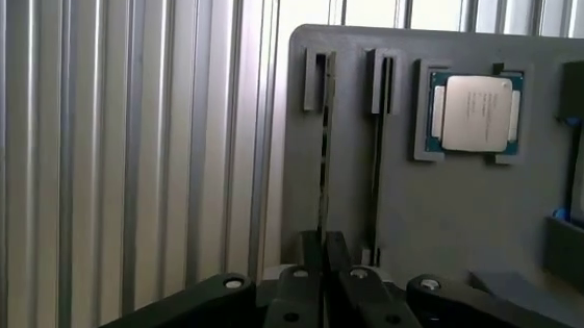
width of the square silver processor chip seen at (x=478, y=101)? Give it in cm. around 3.8 cm
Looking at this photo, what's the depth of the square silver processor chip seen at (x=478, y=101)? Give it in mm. around 228 mm
